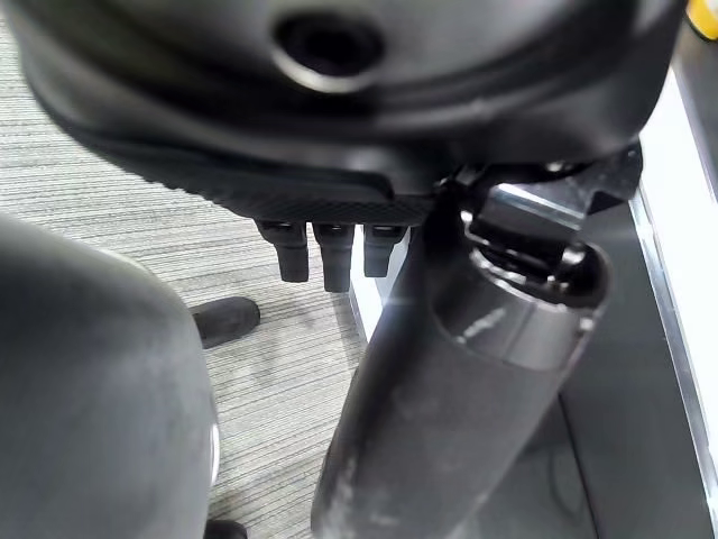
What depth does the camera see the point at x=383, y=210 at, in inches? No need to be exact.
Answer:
Maybe 3 in.
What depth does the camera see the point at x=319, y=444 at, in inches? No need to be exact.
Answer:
Maybe 24 in.
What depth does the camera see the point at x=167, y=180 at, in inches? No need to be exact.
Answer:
Maybe 3 in.
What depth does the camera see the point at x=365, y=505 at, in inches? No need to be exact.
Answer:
Maybe 4 in.
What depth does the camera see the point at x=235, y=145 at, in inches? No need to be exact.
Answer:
Maybe 2 in.
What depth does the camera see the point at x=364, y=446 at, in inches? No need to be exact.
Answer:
Maybe 3 in.
